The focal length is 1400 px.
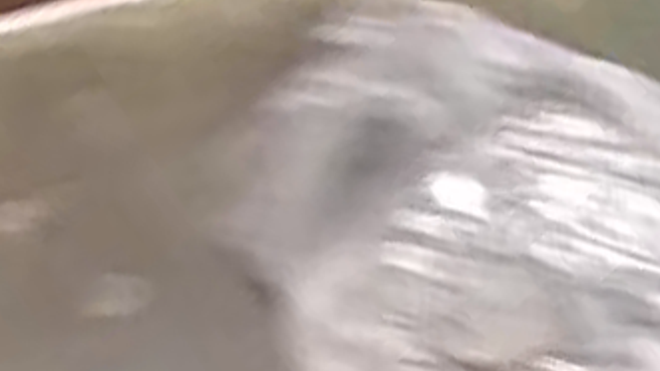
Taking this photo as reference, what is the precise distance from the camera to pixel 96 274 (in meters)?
1.66

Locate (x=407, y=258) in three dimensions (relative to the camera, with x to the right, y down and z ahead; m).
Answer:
(0.087, 0.082, 1.572)

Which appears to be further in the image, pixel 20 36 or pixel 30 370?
pixel 20 36

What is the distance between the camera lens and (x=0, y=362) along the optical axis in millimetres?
1638

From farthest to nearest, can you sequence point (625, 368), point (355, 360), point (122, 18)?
point (122, 18) → point (355, 360) → point (625, 368)

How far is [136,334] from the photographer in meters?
1.64

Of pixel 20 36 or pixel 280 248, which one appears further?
pixel 20 36

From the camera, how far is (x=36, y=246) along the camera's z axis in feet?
5.51

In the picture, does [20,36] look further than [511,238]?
Yes

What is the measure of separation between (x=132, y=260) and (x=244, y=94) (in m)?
0.24

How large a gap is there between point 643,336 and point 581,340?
6.6 centimetres

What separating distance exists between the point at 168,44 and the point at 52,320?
462 millimetres

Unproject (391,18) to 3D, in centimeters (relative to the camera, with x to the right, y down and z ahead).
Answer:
(7.7, -20.6, 174.7)

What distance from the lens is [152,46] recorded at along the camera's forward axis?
6.350ft

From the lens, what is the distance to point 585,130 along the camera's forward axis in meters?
1.66

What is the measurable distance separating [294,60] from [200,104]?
0.12 metres

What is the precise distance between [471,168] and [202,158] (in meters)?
0.32

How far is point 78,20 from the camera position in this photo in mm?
1958

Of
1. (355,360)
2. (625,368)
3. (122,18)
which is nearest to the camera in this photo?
(625,368)

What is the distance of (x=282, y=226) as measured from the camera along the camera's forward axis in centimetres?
162.4

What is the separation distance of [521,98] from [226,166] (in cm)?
39.9

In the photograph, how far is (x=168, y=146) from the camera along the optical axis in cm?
167.3

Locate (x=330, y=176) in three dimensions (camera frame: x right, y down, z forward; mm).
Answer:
(0, -10, 1617)
